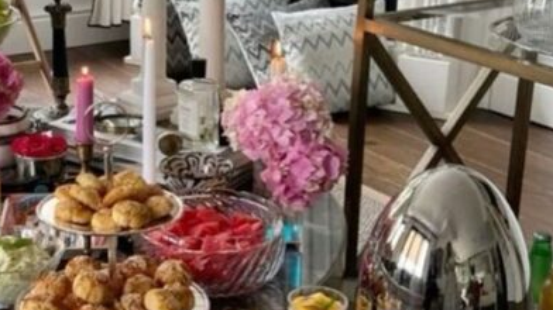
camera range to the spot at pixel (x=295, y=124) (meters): 2.41
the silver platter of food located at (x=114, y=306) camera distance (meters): 2.25
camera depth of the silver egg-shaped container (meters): 1.93
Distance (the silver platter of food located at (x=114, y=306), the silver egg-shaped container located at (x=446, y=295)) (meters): 0.53
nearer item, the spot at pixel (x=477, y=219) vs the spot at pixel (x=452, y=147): spot at pixel (x=477, y=219)
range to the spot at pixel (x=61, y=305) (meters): 2.25
